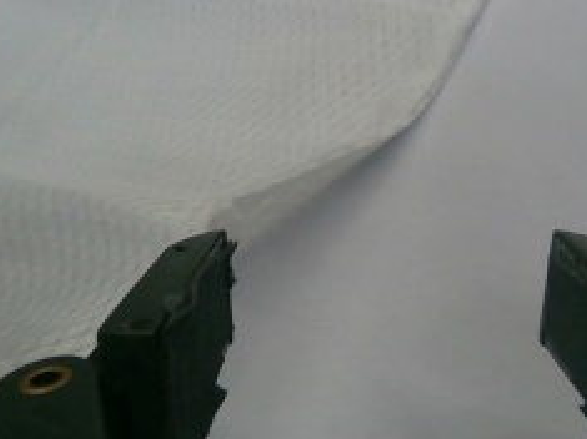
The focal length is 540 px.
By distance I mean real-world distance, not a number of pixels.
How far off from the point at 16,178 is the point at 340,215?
5.66 inches

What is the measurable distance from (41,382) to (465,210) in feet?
0.491

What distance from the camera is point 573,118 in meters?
0.198

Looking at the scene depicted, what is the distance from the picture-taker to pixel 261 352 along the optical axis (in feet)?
0.565

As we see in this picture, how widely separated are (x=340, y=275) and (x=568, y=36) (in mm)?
145

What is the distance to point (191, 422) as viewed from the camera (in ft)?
0.252

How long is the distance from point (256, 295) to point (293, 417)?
0.044 meters

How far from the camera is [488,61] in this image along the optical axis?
0.736 ft

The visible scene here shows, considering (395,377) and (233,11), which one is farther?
(233,11)

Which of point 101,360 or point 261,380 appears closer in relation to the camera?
point 101,360

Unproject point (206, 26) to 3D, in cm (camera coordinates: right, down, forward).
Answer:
(-4.3, -9.7, 28.2)

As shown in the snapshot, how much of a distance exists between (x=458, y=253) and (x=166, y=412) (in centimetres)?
12.9

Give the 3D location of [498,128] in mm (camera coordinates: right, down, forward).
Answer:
(79, -35, 204)

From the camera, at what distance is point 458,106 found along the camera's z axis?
0.702 ft

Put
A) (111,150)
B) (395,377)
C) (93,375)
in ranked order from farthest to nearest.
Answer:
(111,150) > (395,377) > (93,375)

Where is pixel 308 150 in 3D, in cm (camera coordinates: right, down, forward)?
(0.7, -2.7, 21.8)

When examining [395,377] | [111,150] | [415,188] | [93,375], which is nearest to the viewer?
[93,375]

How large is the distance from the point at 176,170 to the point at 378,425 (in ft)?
0.425

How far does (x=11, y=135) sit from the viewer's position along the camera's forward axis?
263mm

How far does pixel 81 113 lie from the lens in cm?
26.3

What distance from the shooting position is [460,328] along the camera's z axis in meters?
0.163

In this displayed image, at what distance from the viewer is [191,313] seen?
0.080m

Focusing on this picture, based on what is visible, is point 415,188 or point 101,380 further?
point 415,188
